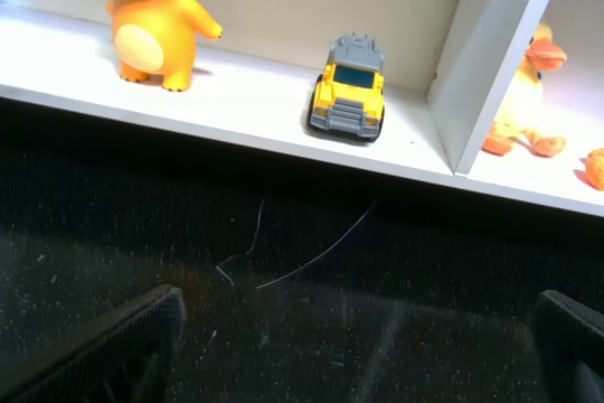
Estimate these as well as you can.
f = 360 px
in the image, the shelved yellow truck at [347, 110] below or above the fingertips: above
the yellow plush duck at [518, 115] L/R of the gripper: right
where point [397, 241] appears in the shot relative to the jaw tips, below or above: above
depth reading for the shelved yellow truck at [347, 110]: 280 mm
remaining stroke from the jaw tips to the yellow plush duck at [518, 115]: 286 mm
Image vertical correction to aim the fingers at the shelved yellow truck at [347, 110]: up
